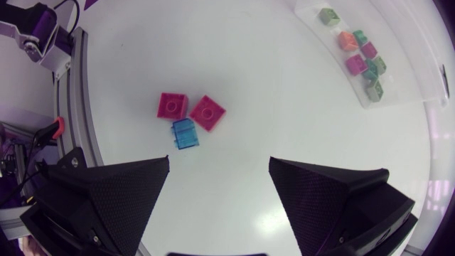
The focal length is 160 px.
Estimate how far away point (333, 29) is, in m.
0.181
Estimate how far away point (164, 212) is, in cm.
18.7
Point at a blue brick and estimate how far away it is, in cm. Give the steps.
Location: (185, 134)
Edge pixels: (182, 119), (188, 147)
Size in pixels = √((188 - 182)² + (147 - 119)²) = 29 px
True size ≈ 3.2 cm
Depth = focal length × true size / size in pixels = 160 × 3.2 / 29 = 17.7 cm
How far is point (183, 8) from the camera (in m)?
0.238
